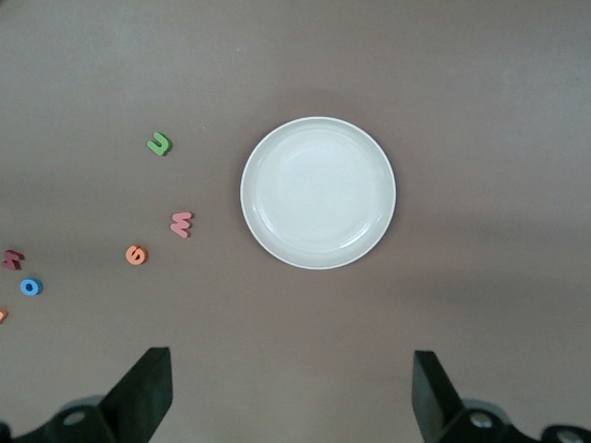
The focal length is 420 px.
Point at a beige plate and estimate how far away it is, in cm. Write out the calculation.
Location: (318, 193)
Edges: (240, 193), (396, 193)
Apparent size = 396 − 240 = 156 px
True size ≈ 19.9 cm
Distance = focal length × true size / apparent size = 420 × 19.9 / 156 = 53.6 cm
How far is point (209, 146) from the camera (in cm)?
54.3
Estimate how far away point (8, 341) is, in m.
0.60
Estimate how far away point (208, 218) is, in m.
0.56
